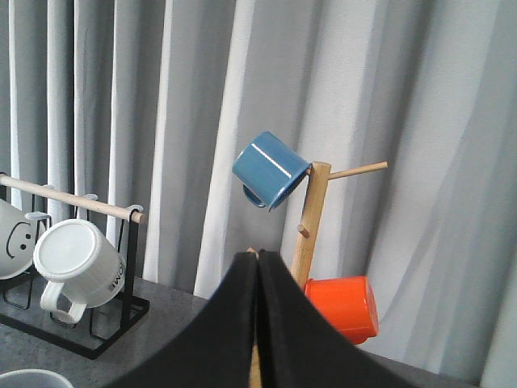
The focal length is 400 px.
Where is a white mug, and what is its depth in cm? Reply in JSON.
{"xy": [83, 268], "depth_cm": 44.9}
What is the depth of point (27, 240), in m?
0.546
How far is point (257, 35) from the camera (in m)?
0.555
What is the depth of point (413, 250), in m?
0.538
